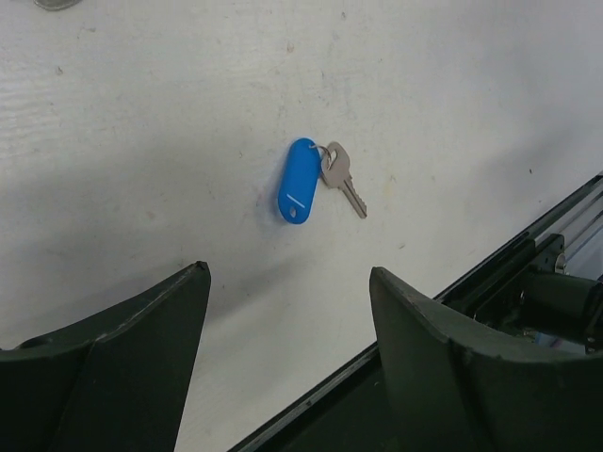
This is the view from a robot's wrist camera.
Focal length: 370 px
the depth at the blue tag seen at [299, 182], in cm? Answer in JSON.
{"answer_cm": 18.9}
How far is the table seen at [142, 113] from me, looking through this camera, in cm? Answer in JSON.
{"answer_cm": 15.2}
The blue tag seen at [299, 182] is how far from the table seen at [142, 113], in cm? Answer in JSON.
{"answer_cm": 7.8}
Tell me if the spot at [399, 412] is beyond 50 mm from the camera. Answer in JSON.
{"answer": true}
